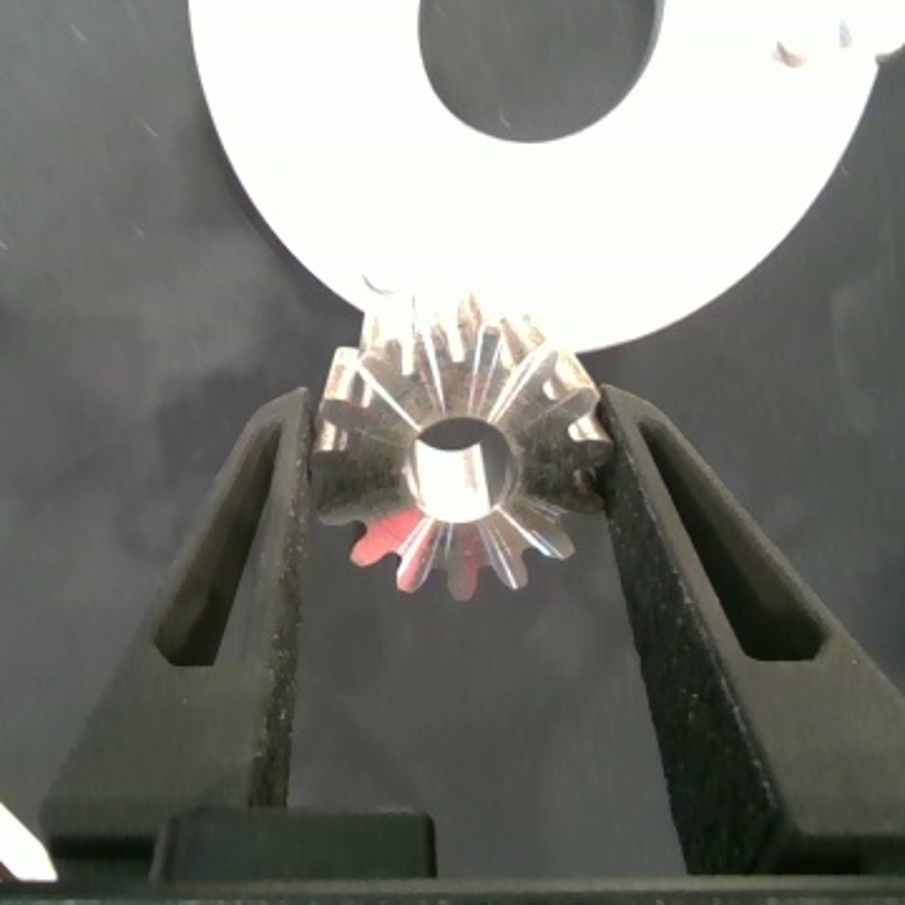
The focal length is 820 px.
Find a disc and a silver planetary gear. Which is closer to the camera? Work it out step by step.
Disc: at (312, 174), depth ≈ 17.2 cm
Silver planetary gear: at (456, 466), depth ≈ 12.3 cm
Comparison: 12.3 < 17.2
Closer to the camera: silver planetary gear
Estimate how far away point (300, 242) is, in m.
0.177
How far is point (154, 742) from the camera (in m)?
0.069
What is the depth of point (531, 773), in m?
0.234
